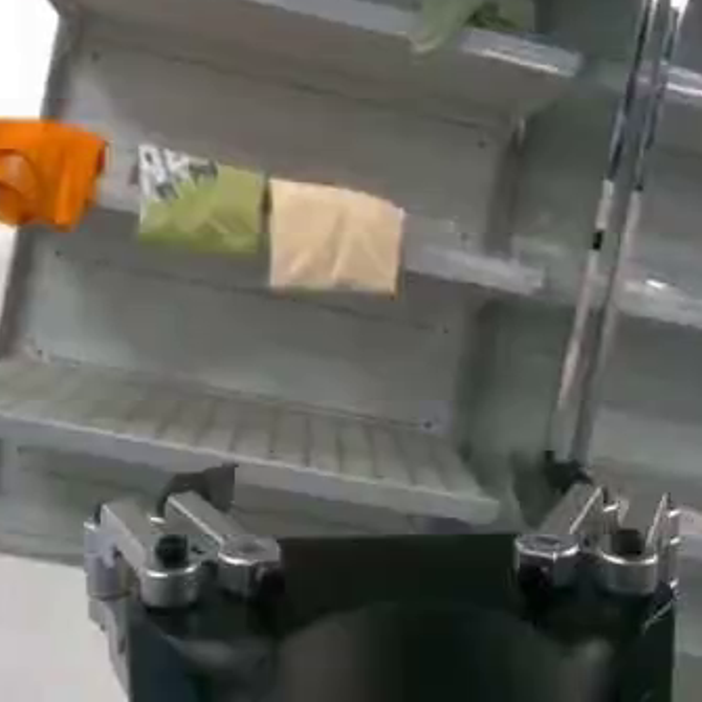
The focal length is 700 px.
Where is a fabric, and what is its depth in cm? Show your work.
Position in the image: (336, 229)
Edge pixels: (271, 234), (401, 238)
Size in the image = √((401 - 271)² + (238 - 234)²) = 130 px
Actual size ≈ 19.0 cm
Distance = focal length · actual size / size in the image = 700 · 19.0 / 130 = 102.3 cm
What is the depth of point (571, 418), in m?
0.96
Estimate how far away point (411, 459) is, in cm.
119.4
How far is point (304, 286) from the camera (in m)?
1.02
